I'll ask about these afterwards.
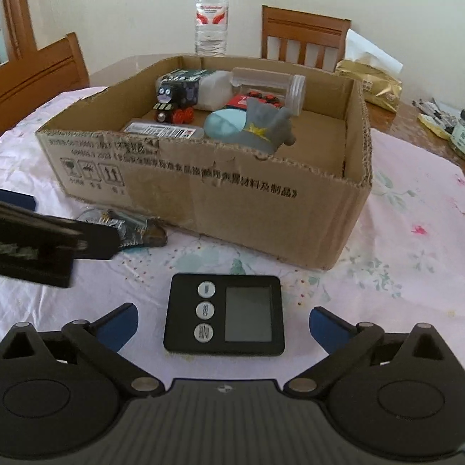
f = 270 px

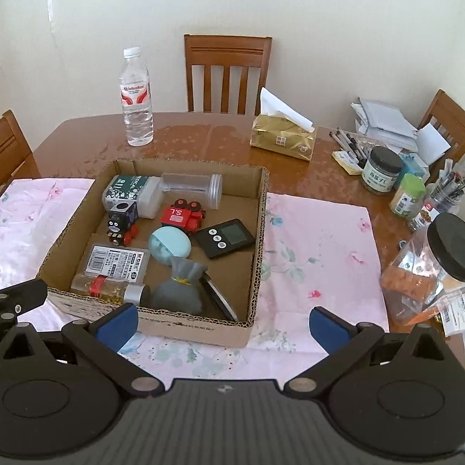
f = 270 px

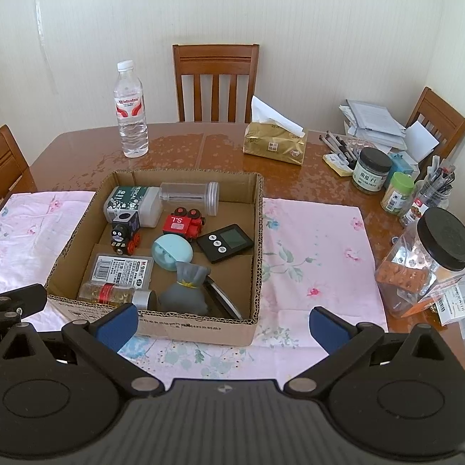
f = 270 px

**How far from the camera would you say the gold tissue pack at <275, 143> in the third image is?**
about 51.6 cm

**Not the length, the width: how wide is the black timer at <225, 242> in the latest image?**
about 6.9 cm

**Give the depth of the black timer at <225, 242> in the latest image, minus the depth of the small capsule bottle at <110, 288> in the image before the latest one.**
9.6 cm

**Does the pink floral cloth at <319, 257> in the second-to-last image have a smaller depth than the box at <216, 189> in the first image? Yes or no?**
no

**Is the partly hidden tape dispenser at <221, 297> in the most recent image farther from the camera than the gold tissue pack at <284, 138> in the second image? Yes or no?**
no

